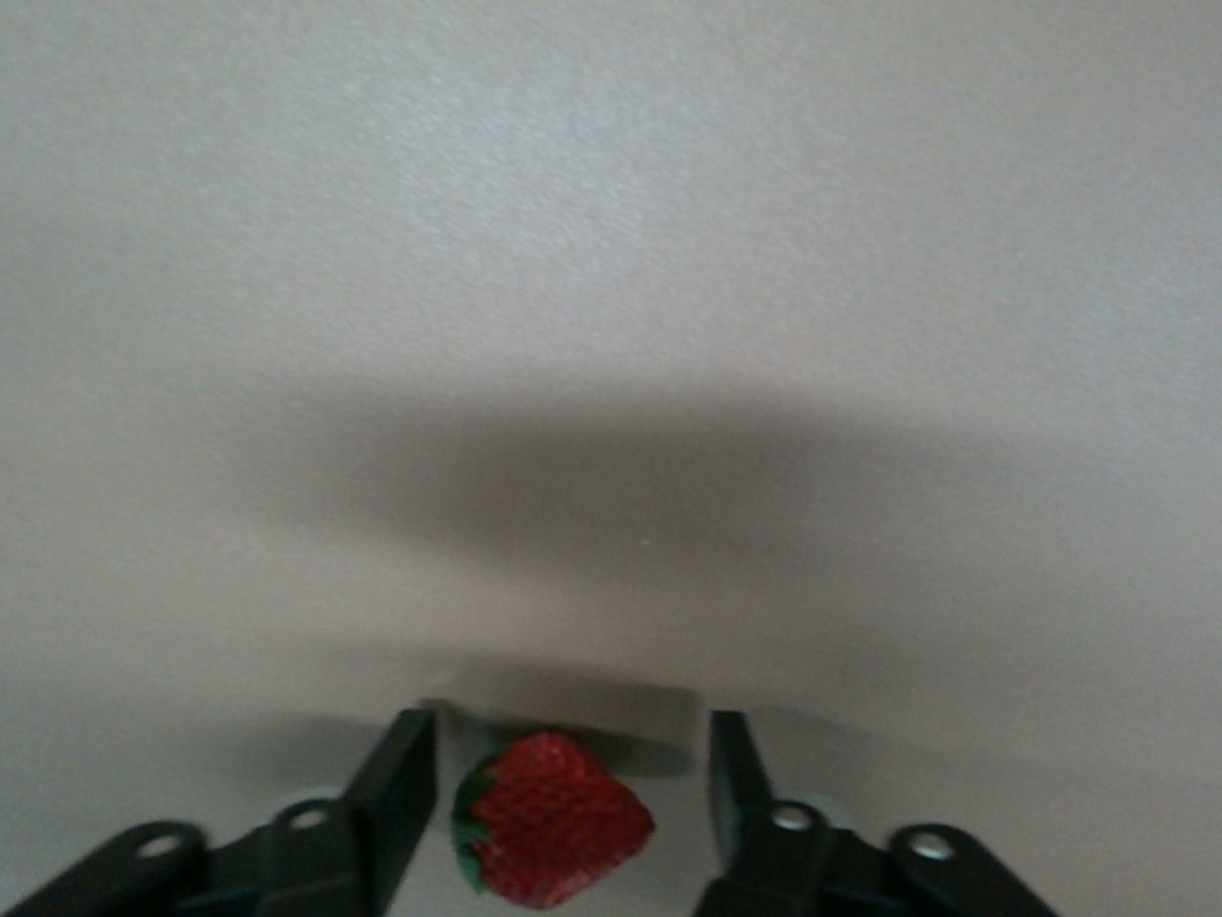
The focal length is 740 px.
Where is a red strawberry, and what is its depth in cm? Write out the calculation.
Location: (545, 822)
Edge pixels: (464, 871), (607, 776)
Span in the image = sqrt((607 - 464)^2 + (871 - 776)^2) = 172 px
Physical span ≈ 3.2 cm
Distance from the camera = focal length * physical span / span in the image = 740 * 3.2 / 172 = 13.8 cm
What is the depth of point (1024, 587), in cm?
15.1
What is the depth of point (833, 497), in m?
0.147
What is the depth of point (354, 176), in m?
0.133
